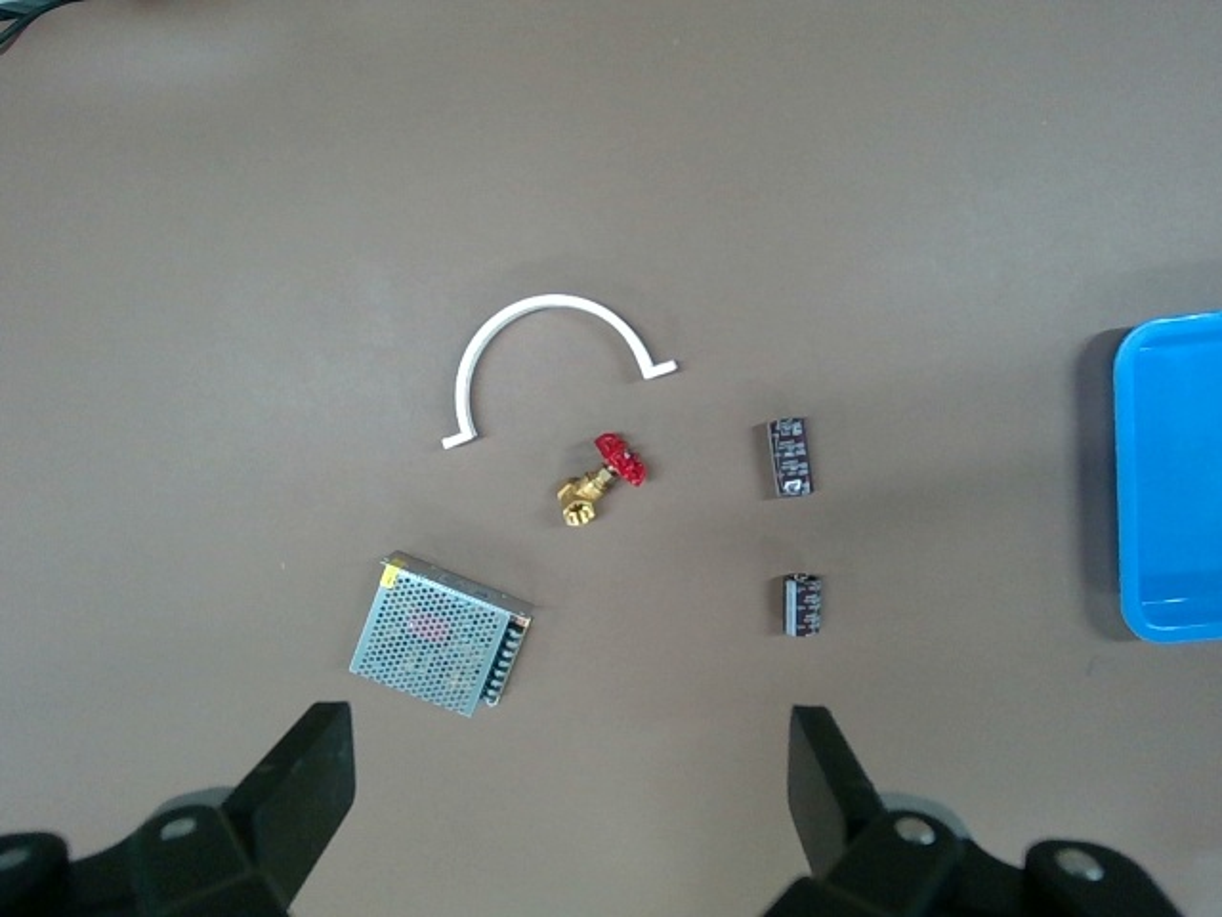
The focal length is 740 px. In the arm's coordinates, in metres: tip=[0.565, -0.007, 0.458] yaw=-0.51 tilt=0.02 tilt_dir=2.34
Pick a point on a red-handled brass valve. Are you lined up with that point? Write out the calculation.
Red-handled brass valve: at (583, 491)
Going straight down, the gripper lands at: (617, 495)
Offset right in the picture ≈ -0.027 m
Offset up in the picture ≈ 0.007 m
Picture right, in the arm's axes = (cos(yaw), sin(yaw)) = (cos(-0.51), sin(-0.51)) = (0.873, -0.488)
Picture up, in the arm's axes = (-sin(yaw), cos(yaw)) = (0.488, 0.873)
Move = offset right × picture right + offset up × picture up = -0.027 × (0.873, -0.488) + 0.007 × (0.488, 0.873) = (-0.020, 0.019) m
Goal = tip + move = (0.565, -0.007) + (-0.020, 0.019) = (0.545, 0.012) m
Length of the move = √((-0.020)² + 0.019²) = 0.028 m
Lined up (within 0.02 m)? 0.028 ≥ 0.02, so no
